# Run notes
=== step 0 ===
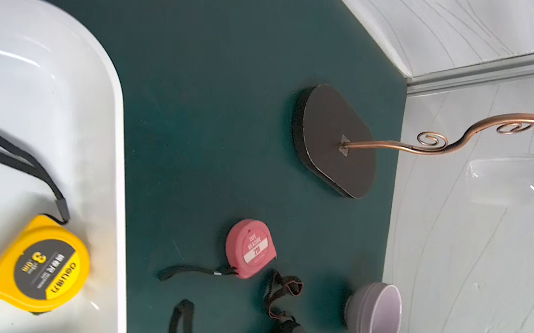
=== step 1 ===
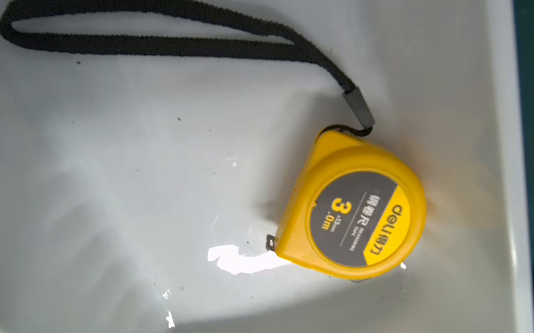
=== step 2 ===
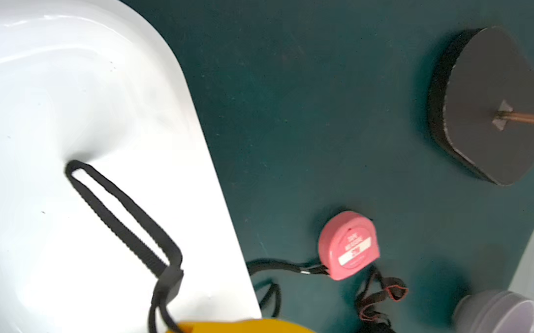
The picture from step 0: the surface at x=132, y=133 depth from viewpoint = 29.2cm
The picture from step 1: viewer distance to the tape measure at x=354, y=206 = 13.3cm
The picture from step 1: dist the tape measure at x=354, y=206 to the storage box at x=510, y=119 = 6.0cm
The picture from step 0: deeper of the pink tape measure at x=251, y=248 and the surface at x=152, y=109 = the pink tape measure at x=251, y=248
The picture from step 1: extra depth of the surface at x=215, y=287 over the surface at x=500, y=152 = 7.7cm
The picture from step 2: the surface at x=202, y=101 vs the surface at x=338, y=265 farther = the surface at x=338, y=265
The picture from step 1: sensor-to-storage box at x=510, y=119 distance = 8.7cm
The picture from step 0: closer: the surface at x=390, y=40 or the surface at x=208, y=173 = the surface at x=208, y=173
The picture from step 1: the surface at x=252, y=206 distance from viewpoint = 15.6cm
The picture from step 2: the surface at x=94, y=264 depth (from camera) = 22.0cm
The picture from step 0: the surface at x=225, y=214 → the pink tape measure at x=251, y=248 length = 4.5cm
